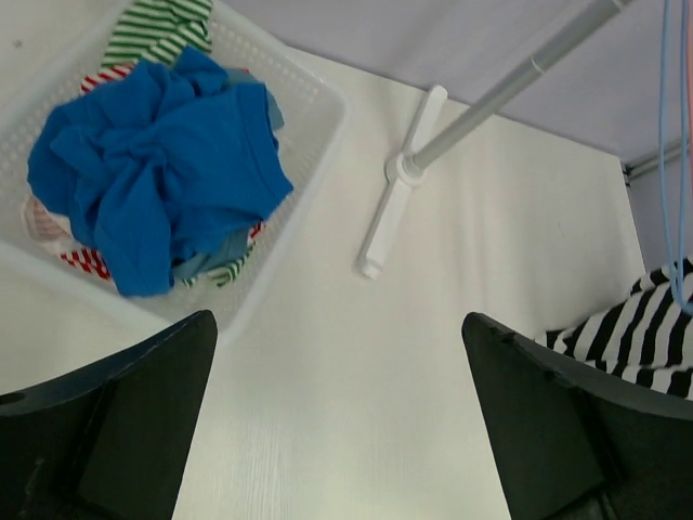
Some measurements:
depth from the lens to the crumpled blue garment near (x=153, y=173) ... 35.6 centimeters
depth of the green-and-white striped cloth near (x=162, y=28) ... 40.7 centimeters
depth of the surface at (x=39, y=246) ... 37.2 centimeters
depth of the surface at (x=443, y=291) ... 60.9 centimeters
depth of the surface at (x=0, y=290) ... 39.9 centimeters
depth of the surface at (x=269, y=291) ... 50.6 centimeters
